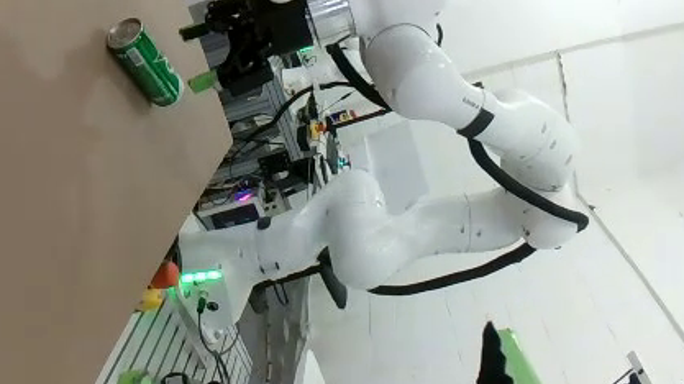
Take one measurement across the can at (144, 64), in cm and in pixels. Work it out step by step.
True size ≈ 5.5 cm
Endpoints: (128, 76), (162, 52)
Apparent size = √((162 − 128)² + (76 − 52)²) = 42 px
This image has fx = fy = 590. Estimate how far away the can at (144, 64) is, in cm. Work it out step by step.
Depth = focal length × true size ÷ apparent size = 590 × 5.5 ÷ 42 = 77.3 cm
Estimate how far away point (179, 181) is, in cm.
85.5
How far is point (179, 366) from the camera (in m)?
0.989
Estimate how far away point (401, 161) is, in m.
3.269
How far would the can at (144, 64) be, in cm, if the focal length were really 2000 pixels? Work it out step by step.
Depth = focal length × true size ÷ apparent size = 2000 × 5.5 ÷ 42 = 261.9 cm
